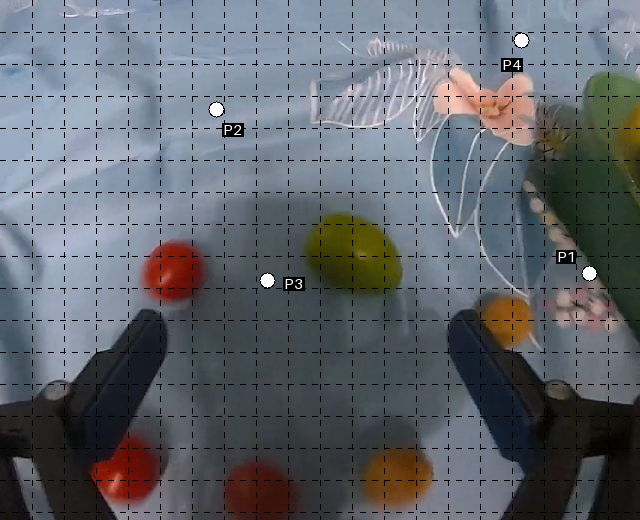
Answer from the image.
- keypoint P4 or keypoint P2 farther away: keypoint P4
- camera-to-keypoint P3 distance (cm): 17.1
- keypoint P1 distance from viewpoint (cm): 14.7
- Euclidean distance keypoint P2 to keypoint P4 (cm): 34.6
